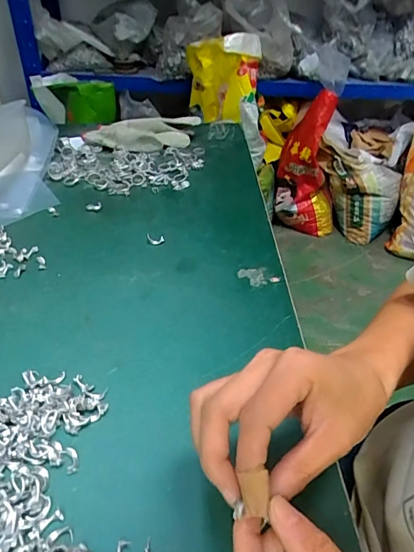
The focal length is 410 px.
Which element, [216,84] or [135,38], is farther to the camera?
[135,38]

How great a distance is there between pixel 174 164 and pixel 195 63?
100.8 centimetres

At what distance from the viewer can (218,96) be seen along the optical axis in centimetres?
157.8

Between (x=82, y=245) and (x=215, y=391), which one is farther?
(x=82, y=245)

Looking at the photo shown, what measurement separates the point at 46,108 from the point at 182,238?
4.229ft

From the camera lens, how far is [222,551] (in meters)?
0.257

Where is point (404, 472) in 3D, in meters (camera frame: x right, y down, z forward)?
(0.134, 0.133, 0.279)

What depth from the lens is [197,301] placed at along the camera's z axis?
1.424ft

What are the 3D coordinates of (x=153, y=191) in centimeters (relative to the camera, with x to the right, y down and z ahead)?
(-8.0, -12.6, 61.4)

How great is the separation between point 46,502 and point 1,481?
0.121 feet

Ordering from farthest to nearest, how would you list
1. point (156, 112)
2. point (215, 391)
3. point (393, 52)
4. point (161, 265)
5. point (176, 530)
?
point (393, 52), point (156, 112), point (161, 265), point (176, 530), point (215, 391)

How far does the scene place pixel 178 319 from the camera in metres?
0.414

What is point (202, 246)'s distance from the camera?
507mm

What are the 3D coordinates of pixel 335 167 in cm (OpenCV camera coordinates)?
(55.2, -46.7, 177.1)

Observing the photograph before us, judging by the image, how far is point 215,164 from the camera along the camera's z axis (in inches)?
27.13

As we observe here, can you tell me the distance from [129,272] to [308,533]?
13.28 inches

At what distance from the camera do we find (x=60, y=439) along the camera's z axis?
0.307 m

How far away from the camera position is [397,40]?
1.748 metres

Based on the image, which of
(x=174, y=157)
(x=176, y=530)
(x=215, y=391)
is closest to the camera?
(x=215, y=391)

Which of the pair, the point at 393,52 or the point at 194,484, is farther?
the point at 393,52

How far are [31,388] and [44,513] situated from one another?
10.3cm

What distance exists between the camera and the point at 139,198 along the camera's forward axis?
23.73 inches

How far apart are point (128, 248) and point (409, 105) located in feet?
6.699
